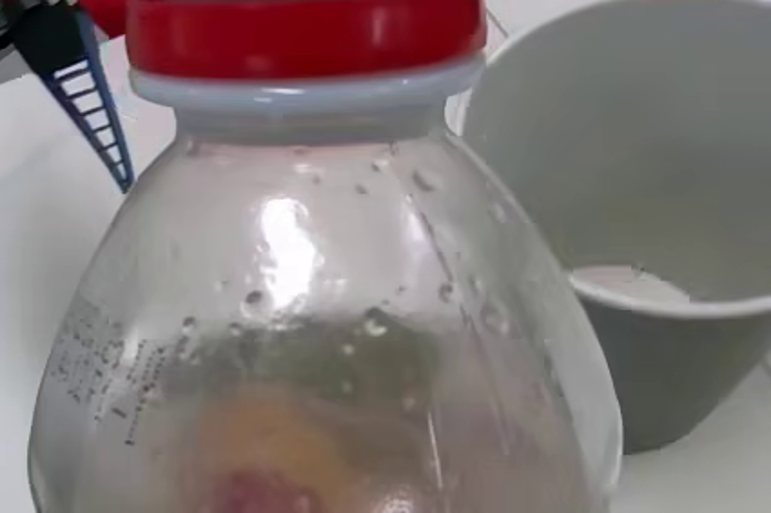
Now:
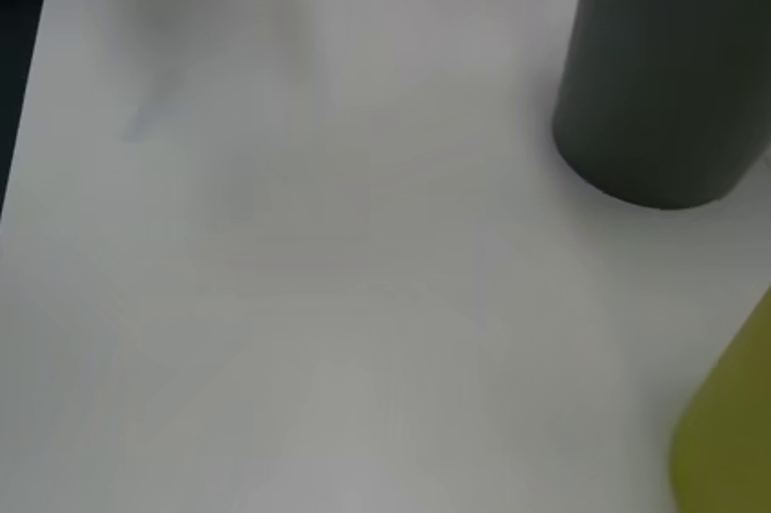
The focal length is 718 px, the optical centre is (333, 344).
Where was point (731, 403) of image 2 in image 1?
out of view
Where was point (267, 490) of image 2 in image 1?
out of view
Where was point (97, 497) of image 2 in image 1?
out of view
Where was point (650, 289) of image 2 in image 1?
out of view
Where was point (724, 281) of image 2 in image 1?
out of view
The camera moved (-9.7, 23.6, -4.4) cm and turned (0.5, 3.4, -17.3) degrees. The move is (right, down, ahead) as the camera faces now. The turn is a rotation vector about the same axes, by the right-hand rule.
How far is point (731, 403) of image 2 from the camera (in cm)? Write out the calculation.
In image 1: out of view, so can't triangulate
Estimated depth ≈ 36.5 cm
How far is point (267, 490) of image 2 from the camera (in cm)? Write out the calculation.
In image 1: out of view, so can't triangulate
Estimated depth ≈ 41.6 cm
